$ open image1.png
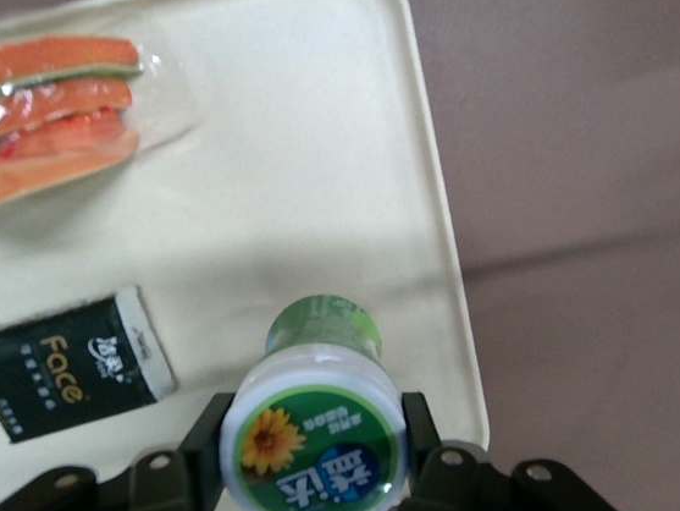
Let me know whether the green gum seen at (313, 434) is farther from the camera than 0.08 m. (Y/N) Y
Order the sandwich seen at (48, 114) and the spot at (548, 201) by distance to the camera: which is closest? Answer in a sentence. Weighing the sandwich seen at (48, 114) against the spot at (548, 201) for camera distance, the nearer is the sandwich seen at (48, 114).
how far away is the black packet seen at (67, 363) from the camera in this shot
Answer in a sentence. The black packet seen at (67, 363) lies at roughly 0.214 m from the camera.
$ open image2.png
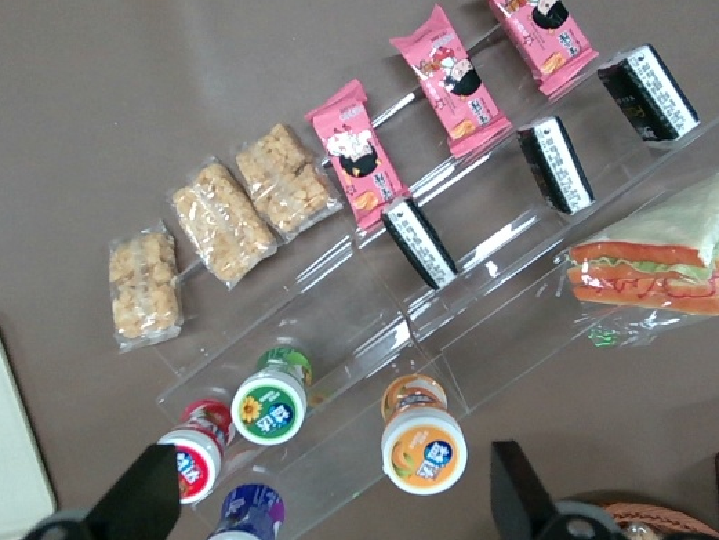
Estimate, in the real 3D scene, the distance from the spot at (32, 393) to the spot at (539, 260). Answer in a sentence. The straight-line distance between the spot at (32, 393) and the spot at (539, 260) is 0.566 m.
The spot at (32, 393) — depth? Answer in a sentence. The camera is separated from the spot at (32, 393) by 0.589 m.
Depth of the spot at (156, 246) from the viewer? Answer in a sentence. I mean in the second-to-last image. The range from the camera to the spot at (156, 246) is 0.232 m.
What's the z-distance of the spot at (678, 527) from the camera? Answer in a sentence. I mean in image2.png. Measured from the camera, the spot at (678, 527) is 0.531 m away.
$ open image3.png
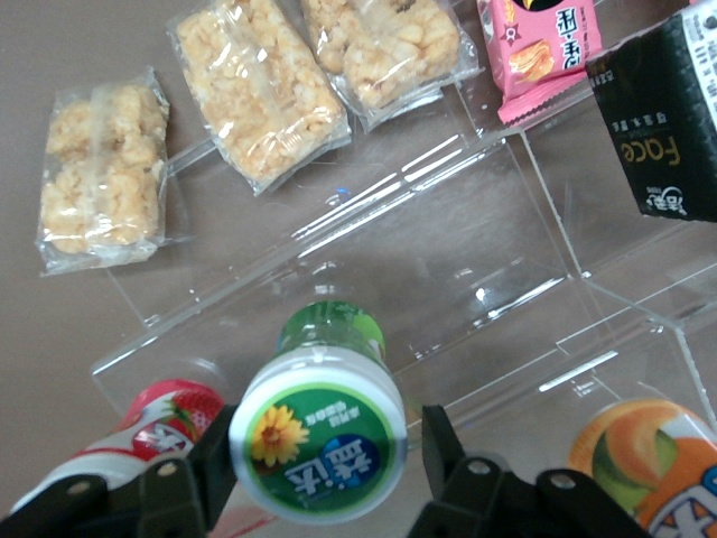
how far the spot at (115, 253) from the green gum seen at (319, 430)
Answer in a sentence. The direct distance between the spot at (115, 253) and the green gum seen at (319, 430) works out to 0.171 m.
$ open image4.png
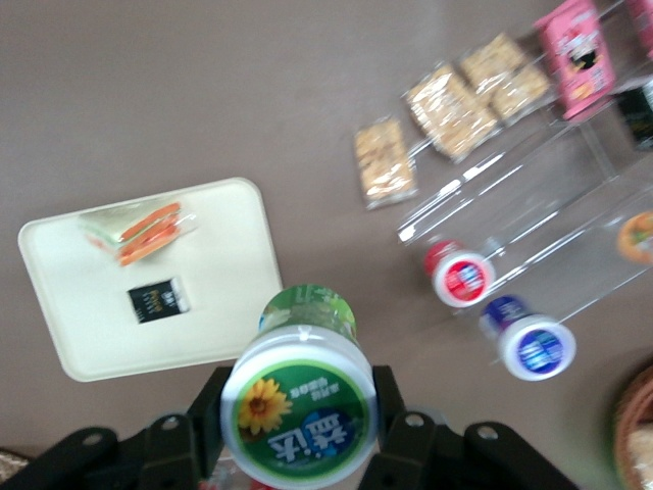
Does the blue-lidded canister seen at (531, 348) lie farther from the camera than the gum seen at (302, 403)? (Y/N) Y
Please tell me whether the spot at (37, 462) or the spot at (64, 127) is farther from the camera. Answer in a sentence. Of the pair the spot at (37, 462) and the spot at (64, 127), the one farther out is the spot at (64, 127).
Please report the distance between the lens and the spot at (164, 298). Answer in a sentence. Seen from the camera, the spot at (164, 298) lies at a depth of 0.579 m.
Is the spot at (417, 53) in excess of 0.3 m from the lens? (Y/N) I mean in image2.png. Y
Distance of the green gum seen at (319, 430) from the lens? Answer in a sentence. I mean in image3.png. The camera sees the green gum seen at (319, 430) at a depth of 0.129 m.
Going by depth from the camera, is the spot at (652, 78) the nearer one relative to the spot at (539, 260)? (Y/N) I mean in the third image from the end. Y
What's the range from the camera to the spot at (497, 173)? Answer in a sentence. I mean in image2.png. The range from the camera to the spot at (497, 173) is 0.535 m.
